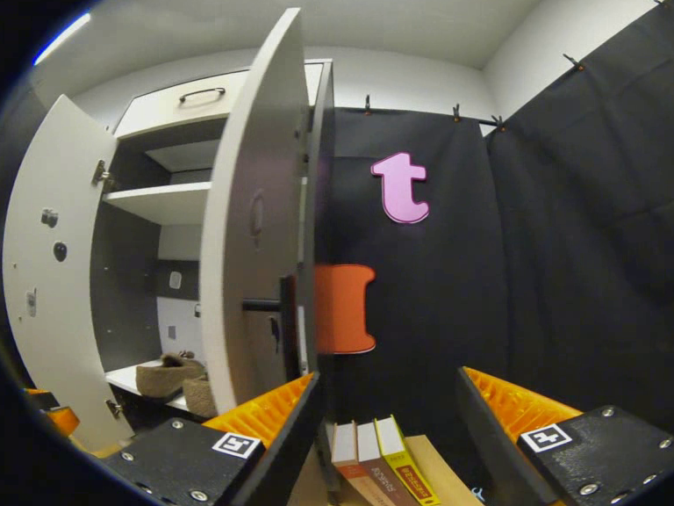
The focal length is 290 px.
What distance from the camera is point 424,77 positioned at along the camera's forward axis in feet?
5.171

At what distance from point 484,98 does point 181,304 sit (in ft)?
7.293

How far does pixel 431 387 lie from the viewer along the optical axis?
29.36 inches

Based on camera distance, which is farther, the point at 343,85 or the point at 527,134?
the point at 343,85

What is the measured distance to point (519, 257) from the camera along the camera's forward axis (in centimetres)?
79.7

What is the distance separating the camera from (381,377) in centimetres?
77.3

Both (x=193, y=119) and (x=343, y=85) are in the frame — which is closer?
(x=193, y=119)

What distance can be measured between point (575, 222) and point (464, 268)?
390 millimetres

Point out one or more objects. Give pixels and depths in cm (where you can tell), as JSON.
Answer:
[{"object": "shoes", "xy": [168, 374]}, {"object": "black cloth wall", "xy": [612, 251], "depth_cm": 44.1}]

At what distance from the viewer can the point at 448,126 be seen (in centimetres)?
95.8

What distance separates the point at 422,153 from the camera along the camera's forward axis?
926 millimetres

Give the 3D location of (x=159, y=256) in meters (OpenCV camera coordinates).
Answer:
(-0.536, 0.018, 0.708)

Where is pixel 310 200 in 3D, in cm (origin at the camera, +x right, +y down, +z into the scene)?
(-3.9, -8.3, 38.9)

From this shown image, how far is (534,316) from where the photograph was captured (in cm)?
71.4

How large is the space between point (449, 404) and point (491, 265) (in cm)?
54.4

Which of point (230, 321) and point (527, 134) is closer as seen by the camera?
point (230, 321)

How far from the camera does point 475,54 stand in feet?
5.133

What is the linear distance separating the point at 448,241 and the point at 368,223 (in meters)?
0.268
